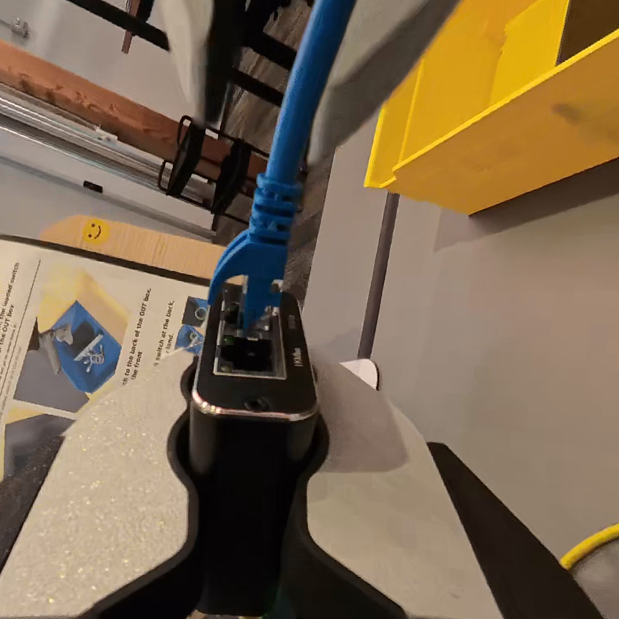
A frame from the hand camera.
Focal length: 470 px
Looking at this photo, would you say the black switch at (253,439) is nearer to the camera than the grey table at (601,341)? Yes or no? Yes.
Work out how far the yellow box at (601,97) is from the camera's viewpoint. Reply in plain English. From the viewpoint of this photo, the yellow box at (601,97) is 11.9 in away.
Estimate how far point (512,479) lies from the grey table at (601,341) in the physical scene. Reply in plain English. The estimated distance from point (512,479) to the grey table at (601,341) is 4.0 in.
